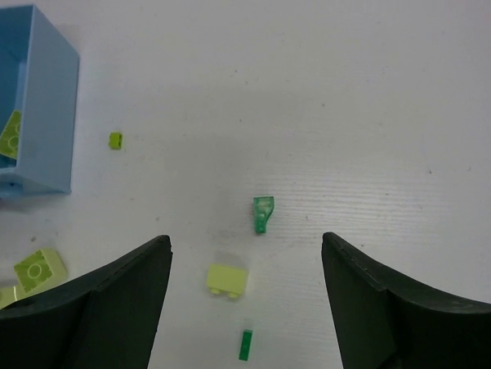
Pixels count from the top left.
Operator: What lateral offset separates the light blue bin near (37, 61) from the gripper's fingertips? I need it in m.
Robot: About 0.197 metres to the left.
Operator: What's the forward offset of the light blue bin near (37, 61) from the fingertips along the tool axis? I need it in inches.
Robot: Still 8.1 inches.
